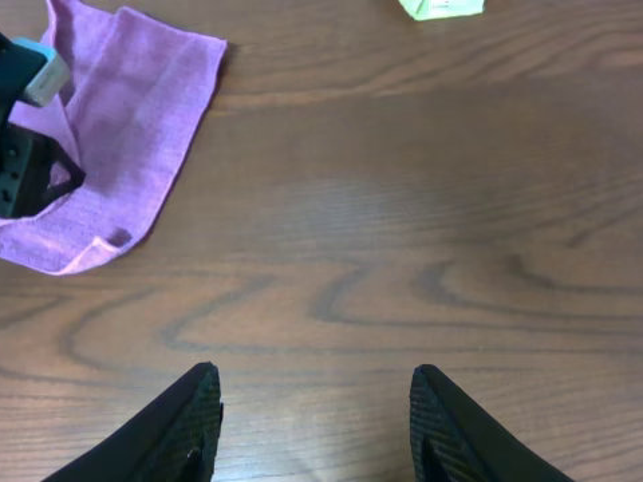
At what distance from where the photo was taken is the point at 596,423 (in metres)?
0.331

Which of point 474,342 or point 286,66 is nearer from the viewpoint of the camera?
point 474,342

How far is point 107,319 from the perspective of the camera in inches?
15.37

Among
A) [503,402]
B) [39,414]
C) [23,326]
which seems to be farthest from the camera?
[23,326]

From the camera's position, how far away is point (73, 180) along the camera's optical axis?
39.2 centimetres

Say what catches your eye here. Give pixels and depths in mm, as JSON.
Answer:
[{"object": "cloth", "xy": [142, 93], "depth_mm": 463}]

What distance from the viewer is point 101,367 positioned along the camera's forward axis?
37.7 centimetres

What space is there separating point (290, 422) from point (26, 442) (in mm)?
228

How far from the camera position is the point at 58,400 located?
371mm

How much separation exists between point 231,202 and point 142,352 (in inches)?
6.18

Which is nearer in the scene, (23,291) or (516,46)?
(23,291)

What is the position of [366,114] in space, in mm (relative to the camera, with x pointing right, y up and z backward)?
(45, 126, -434)

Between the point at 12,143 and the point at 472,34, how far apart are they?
16.99 inches

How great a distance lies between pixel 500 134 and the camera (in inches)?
16.29

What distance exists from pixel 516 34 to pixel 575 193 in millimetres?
182

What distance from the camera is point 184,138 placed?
440 mm

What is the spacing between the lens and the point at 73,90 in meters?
0.466

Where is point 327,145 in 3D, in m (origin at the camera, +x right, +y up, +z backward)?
(0.006, 0.094, -0.426)
